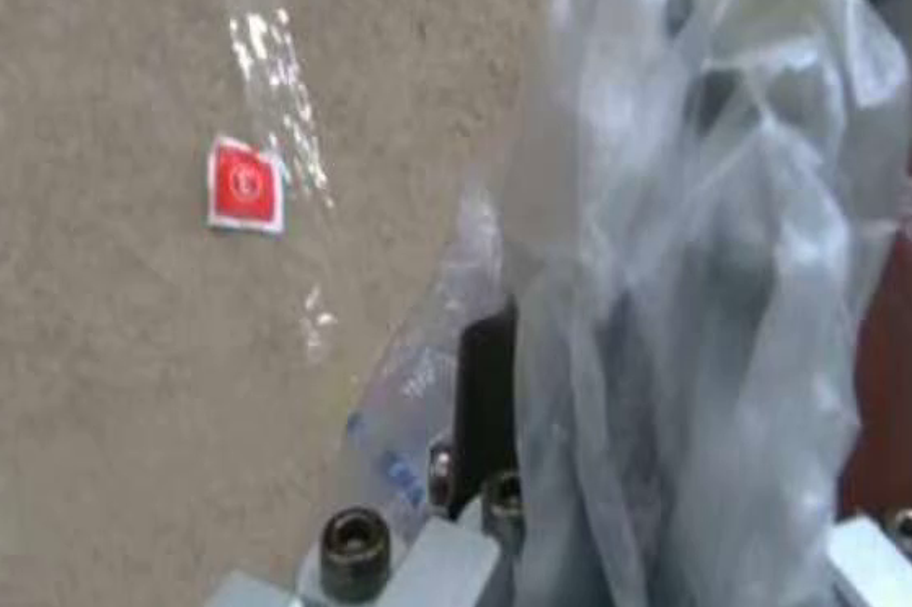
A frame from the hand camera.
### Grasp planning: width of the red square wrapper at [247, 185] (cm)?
4.7 cm

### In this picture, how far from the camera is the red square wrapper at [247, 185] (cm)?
52.4 cm

